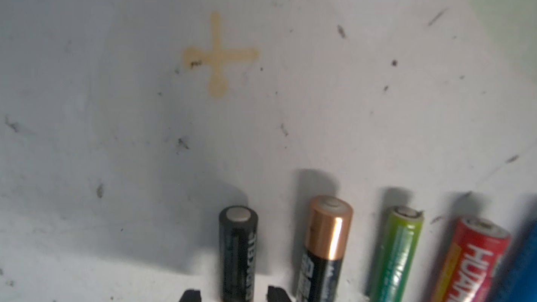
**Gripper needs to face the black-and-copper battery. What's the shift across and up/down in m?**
0.001 m to the right, then 0.011 m up

